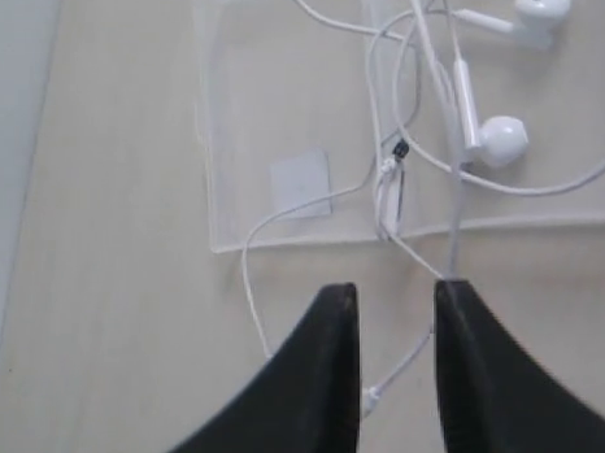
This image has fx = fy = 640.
the buds at (543, 7) lateral offset from jaws:
2 in to the right
the white earphones at (466, 97) L/R of the gripper:
right
fingertip distance (the label at (300, 184)):
6 in
wrist frame vert delta from the gripper axis to the buds at (543, 7):
2 in up
